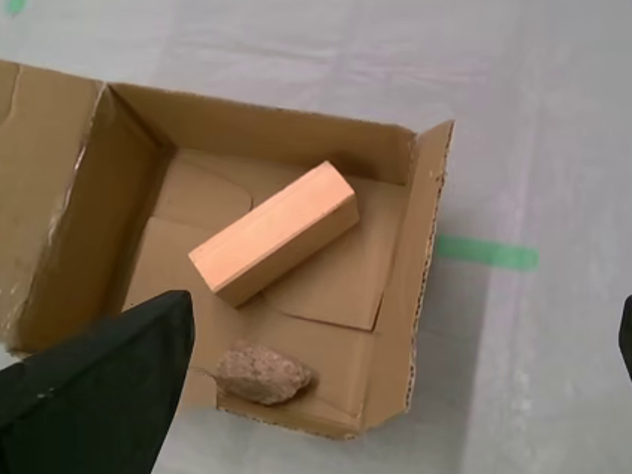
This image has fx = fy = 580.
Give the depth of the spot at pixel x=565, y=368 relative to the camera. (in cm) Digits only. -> 43.1
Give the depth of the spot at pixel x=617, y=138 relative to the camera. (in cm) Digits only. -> 48.1
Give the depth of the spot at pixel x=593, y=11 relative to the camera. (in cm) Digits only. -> 52.1
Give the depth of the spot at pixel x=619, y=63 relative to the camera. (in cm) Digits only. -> 50.2
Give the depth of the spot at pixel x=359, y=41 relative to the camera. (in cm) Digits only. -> 54.6
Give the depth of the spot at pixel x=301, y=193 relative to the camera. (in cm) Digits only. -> 43.4
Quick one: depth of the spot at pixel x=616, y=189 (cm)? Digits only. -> 46.8
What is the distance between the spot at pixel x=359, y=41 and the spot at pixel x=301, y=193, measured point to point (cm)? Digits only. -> 19.8
